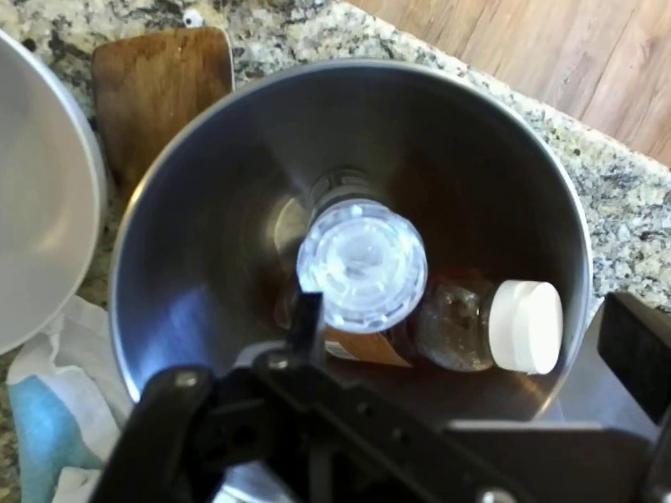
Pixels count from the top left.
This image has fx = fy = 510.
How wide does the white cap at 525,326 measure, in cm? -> 3.4
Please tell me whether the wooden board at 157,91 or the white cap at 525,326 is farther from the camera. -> wooden board
